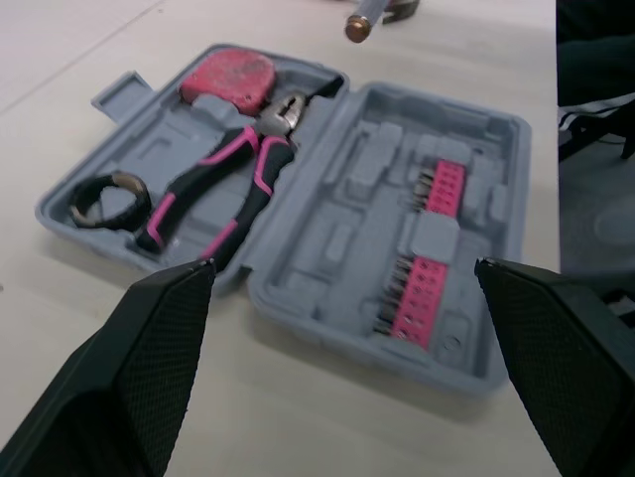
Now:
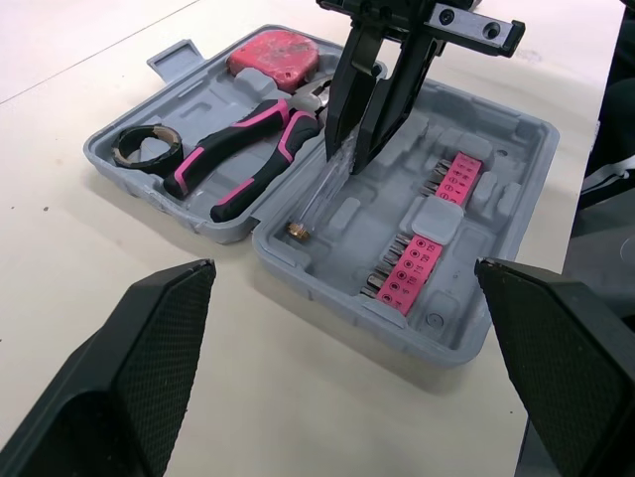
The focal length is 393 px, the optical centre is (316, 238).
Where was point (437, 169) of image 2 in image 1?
[420, 180]
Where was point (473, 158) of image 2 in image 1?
[455, 164]
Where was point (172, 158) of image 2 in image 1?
[140, 210]
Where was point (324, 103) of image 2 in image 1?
[293, 124]
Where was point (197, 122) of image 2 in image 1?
[159, 163]
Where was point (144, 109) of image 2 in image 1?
[97, 156]
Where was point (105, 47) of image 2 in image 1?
[36, 86]
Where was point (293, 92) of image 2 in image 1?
[256, 116]
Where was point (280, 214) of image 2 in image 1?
[272, 256]
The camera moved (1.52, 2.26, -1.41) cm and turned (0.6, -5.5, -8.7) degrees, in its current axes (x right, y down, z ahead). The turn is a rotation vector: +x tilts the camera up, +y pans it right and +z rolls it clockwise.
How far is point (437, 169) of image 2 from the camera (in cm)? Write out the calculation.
In image 1: (420, 180)
Lens distortion: small
Corrected for the turn = (420, 180) rotated by (-0.6, 5.5, 8.7) degrees = (469, 202)
Shift in y = 202 - 169 = 33 px
Pixels from centre = 202 - 238 = -36 px
Depth = (focal length * move down - pixels from centre * move ahead) / shift = (393 * 2.26 - (-36) * (-1.41)) / 33 = (888.18 - 50.76) / 33 = 837.42 / 33 = 25.4 cm
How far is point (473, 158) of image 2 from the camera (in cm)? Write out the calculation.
In image 1: (455, 164)
Lens distortion: small
Corrected for the turn = (455, 164) rotated by (-0.6, 5.5, 8.7) degrees = (509, 191)
Shift in x = 509 - 473 = 36 px
Pixels from centre = 509 - 316 = 193 px
Depth = (focal length * move right - pixels from centre * move ahead) / shift = (393 * 1.52 - 193 * (-1.41)) / 36 = (597.36 - (-272.13)) / 36 = 869.49 / 36 = 24.2 cm
